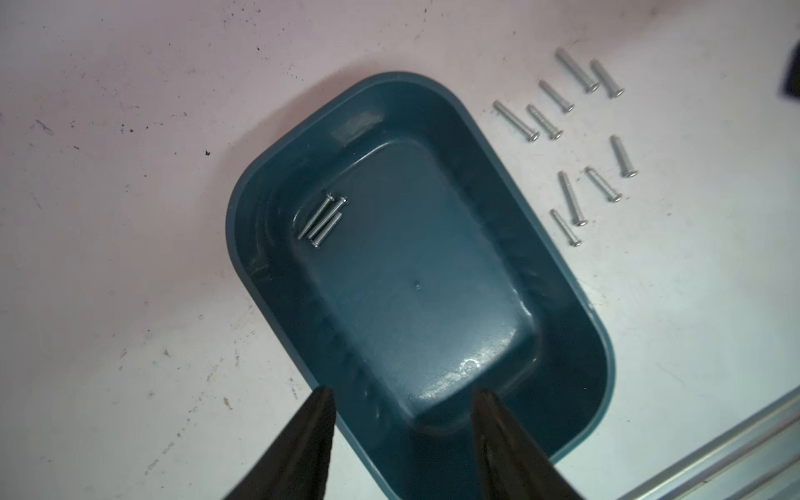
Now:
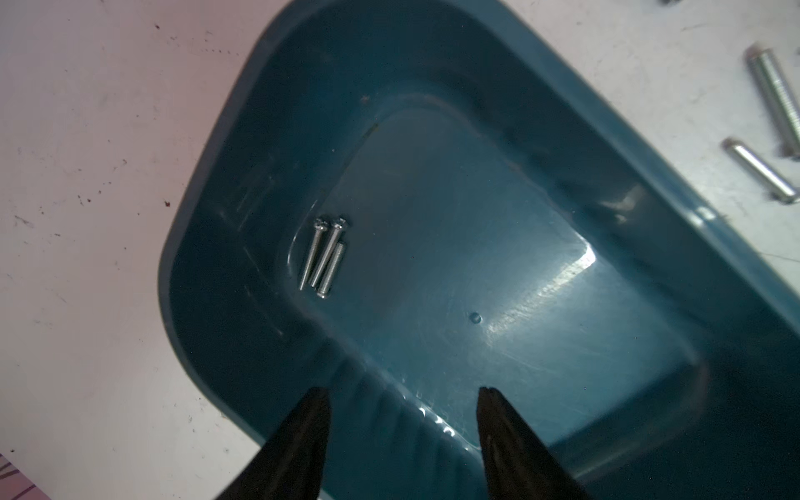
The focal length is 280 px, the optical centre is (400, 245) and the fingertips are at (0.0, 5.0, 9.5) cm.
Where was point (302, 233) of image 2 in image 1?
[315, 198]
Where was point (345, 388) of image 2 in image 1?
[312, 316]
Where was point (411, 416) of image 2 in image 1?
[356, 356]
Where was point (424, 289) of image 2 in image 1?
[387, 258]
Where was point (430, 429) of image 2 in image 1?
[367, 369]
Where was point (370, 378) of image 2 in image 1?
[333, 318]
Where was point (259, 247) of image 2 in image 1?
[281, 200]
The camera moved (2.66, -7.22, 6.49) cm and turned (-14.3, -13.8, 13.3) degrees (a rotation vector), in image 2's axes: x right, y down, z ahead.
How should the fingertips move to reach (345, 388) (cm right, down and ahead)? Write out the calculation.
Match in image 1: (312, 316)
Lens distortion: small
With the camera's turn undone = (312, 316) rotated by (14.3, 13.8, -13.3) degrees = (393, 253)
Parallax in y = 253 - 388 = -135 px
Pixels from centre = 253 - 245 = 8 px
Depth = (focal length · move down - pixels from centre · move ahead) / parallax = (280 · (-7.22) - 8 · 6.49) / (-135) = (-2021.6 - 51.92) / (-135) = -2073.52 / (-135) = 15.4 cm
Right of the camera ≈ -3.0 cm
Down from the camera ≈ 7.4 cm
Offset = (right, down, depth) - fingertips = (-3.0, 7.4, 15.4) - (0.0, 5.0, 9.5) = (-3.0, 2.4, 5.9) cm
Between the fingers? no
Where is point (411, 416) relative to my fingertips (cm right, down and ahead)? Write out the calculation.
Match in image 1: (356, 356)
Lens distortion: small
With the camera's turn undone = (356, 356) rotated by (14.3, 13.8, -13.3) degrees = (441, 280)
Parallax in y = 280 - 416 = -136 px
Pixels from centre = 280 - 245 = 35 px
Depth = (focal length · move down - pixels from centre · move ahead) / parallax = (280 · (-7.22) - 35 · 6.49) / (-136) = (-2021.6 - 227.15) / (-136) = -2248.75 / (-136) = 16.5 cm
Right of the camera ≈ 0.6 cm
Down from the camera ≈ 9.5 cm
Offset = (right, down, depth) - fingertips = (0.6, 9.5, 16.5) - (0.0, 5.0, 9.5) = (0.6, 4.5, 7.0) cm
Between the fingers? no
